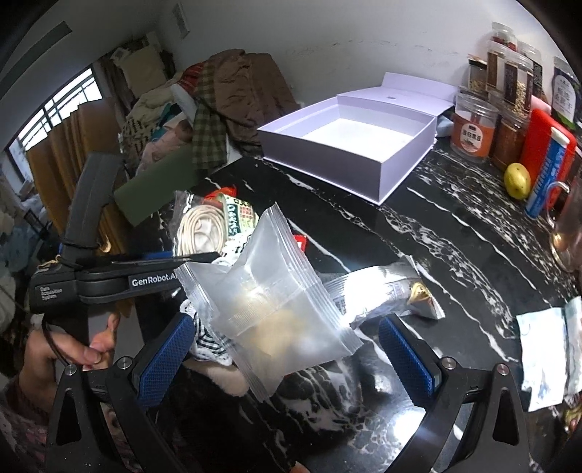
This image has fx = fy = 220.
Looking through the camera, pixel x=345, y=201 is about 26.3 cm away.
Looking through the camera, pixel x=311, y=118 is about 38.4 cm away.
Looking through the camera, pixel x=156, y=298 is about 22.7 cm away.
